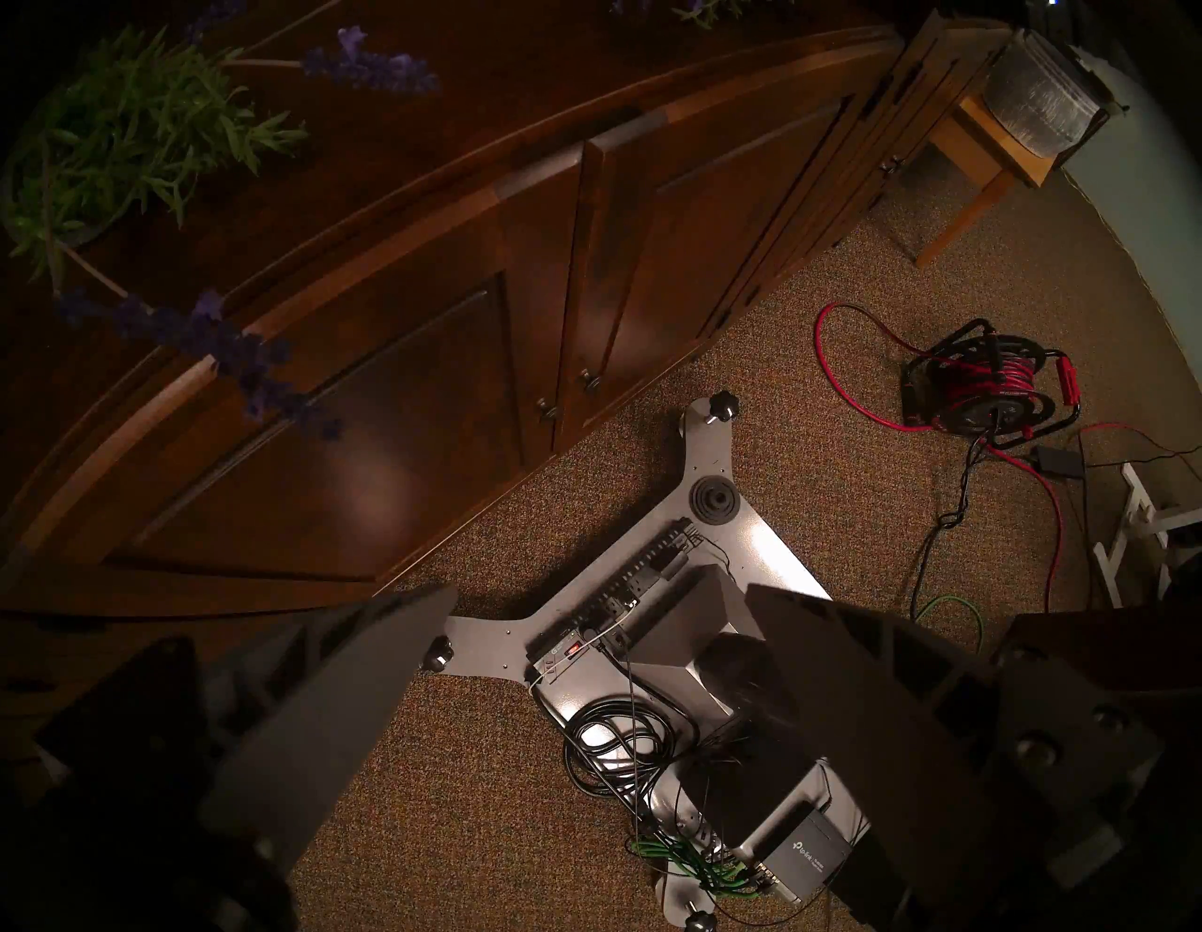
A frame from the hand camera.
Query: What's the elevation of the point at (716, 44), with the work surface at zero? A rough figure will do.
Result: 0 cm
